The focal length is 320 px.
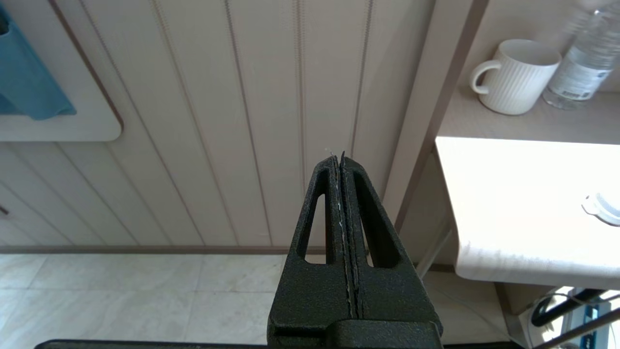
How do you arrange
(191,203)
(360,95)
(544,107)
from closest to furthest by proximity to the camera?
(544,107)
(360,95)
(191,203)

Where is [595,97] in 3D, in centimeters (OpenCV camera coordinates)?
(49.9, -13.9, 55.9)

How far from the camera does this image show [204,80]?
630 millimetres

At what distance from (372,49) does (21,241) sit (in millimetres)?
1312

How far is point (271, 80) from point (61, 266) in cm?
106.7

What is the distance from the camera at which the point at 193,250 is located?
3.632ft

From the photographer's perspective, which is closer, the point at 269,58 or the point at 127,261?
the point at 269,58

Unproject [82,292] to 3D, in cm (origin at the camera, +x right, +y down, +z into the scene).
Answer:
(-75.9, 38.4, 105.4)

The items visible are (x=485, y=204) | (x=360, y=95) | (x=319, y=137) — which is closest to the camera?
(x=485, y=204)

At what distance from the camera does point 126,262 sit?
1103mm

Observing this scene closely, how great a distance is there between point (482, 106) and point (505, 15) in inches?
5.64

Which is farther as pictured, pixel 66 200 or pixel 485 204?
pixel 66 200

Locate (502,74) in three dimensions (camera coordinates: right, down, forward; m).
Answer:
(0.301, -0.160, 0.500)

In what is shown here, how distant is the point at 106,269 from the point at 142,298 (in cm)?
18.7

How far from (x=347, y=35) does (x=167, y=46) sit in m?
0.326

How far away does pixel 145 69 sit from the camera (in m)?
0.614

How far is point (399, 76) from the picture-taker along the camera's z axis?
612mm

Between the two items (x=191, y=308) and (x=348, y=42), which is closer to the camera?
(x=348, y=42)

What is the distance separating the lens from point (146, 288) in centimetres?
104.7

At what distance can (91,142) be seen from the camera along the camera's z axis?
0.753m

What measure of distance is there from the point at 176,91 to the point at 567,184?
680 millimetres

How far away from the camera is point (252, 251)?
1.105 m

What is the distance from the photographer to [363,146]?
74.7 cm
